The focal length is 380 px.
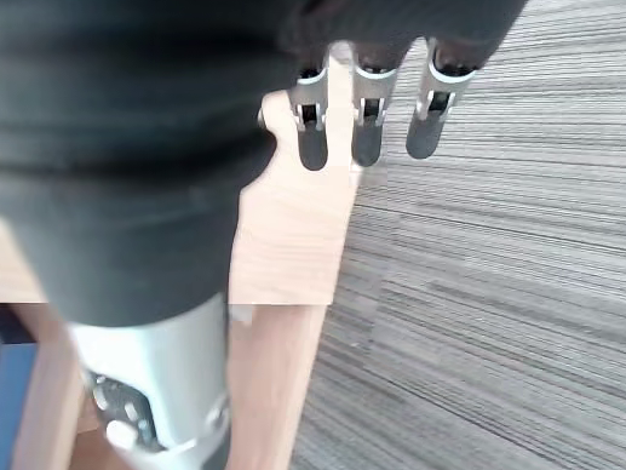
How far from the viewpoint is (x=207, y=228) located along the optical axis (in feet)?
0.219

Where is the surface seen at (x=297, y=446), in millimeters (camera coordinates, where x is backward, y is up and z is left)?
(-752, -431, 32)

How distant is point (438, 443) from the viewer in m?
0.599

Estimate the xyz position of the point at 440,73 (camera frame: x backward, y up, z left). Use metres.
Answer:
(-0.130, 0.052, -0.041)

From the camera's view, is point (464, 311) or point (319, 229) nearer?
point (464, 311)

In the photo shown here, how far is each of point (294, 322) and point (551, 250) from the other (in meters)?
0.451

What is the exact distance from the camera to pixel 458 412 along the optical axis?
59.3 cm

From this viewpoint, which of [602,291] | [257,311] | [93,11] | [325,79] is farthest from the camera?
[257,311]

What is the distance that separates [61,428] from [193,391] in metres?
0.469

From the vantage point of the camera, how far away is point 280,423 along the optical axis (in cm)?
73.8

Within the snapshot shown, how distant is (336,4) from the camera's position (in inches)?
2.60

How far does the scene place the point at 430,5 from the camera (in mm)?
72

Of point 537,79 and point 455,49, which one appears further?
point 537,79

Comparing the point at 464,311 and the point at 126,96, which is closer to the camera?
the point at 126,96

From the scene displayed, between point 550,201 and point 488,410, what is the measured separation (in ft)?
1.058

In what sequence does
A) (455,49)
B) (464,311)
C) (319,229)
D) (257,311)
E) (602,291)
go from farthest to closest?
(257,311) → (319,229) → (464,311) → (602,291) → (455,49)

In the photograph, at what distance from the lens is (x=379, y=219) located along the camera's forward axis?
2.487ft

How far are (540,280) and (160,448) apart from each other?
0.610 metres

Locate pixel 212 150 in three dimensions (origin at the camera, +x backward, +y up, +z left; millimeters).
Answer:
(-62, 13, 16)

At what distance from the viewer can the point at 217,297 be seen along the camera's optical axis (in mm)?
81

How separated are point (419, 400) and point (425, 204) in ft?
1.117

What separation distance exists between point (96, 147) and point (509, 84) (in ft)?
2.464

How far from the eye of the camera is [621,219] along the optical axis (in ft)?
1.758
